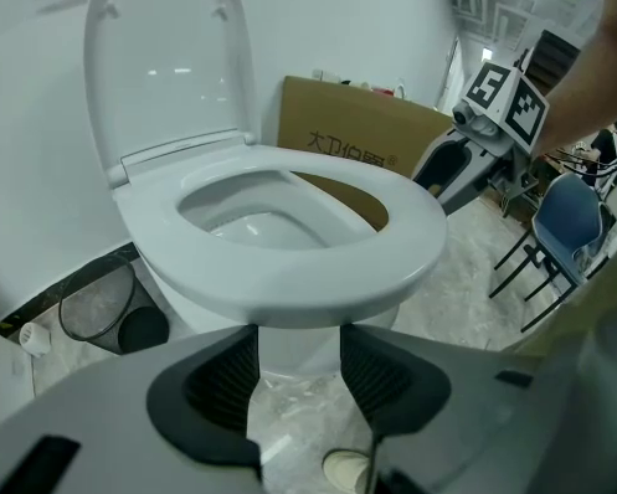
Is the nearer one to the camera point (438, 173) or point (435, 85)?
point (438, 173)

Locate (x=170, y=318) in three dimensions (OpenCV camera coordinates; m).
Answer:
(-0.484, 0.261, 0.553)

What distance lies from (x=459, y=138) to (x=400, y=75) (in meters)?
1.88

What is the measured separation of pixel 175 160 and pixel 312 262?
42.7 centimetres

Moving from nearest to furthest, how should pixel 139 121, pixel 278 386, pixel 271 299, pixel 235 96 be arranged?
pixel 271 299 < pixel 139 121 < pixel 235 96 < pixel 278 386

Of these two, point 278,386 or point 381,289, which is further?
point 278,386

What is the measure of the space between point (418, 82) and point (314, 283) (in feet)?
9.00

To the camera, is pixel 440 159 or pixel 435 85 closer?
pixel 440 159

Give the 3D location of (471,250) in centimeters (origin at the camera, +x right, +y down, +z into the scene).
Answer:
(115.5, 3.7, 110.7)

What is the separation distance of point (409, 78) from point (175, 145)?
2260 mm

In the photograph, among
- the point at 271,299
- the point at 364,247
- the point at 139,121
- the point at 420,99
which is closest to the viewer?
the point at 271,299

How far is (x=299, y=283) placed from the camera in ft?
0.34

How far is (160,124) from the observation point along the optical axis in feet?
0.98

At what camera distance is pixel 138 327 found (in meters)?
0.46

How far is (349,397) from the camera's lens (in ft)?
1.64

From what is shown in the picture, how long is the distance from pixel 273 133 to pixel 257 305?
0.97 m

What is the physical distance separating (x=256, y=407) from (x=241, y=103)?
0.86 m

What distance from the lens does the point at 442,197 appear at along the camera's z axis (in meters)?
0.19

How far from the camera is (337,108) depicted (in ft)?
1.95

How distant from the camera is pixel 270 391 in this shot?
47.8cm

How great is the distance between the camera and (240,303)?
9.8 cm

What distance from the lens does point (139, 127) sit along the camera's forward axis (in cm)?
26.6

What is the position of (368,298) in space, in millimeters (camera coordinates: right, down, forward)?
(33, 29, 100)
